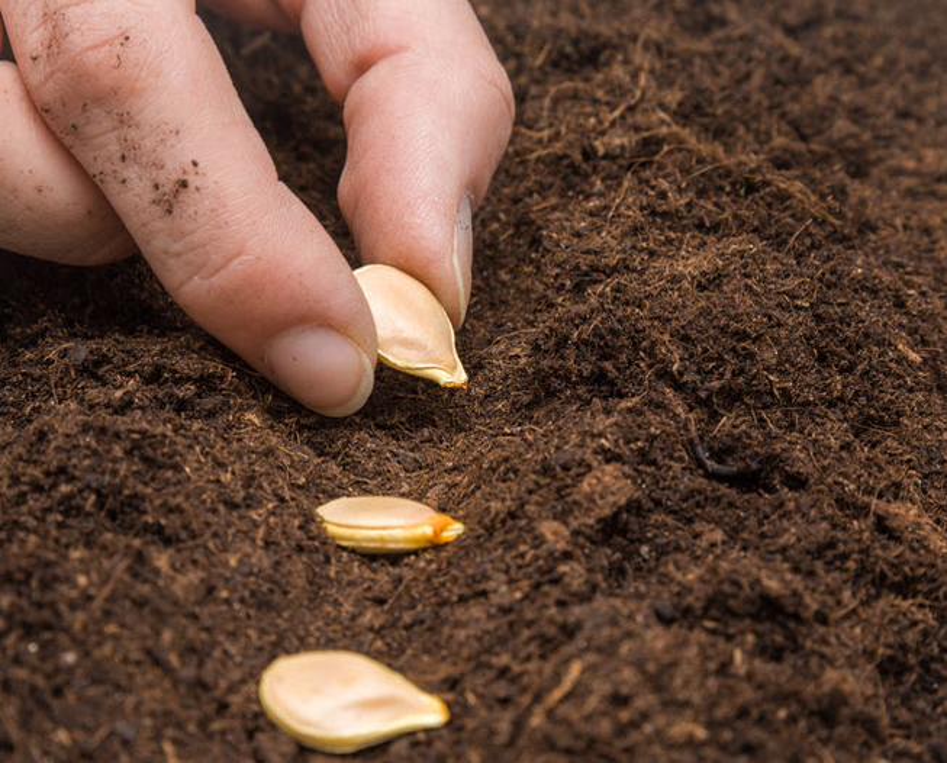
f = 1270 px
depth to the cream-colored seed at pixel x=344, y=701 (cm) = 12.7
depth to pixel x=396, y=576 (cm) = 14.4
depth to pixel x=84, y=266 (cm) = 17.2
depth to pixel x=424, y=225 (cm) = 17.1
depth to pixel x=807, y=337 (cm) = 16.6
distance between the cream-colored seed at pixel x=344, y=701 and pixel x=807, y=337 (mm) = 78
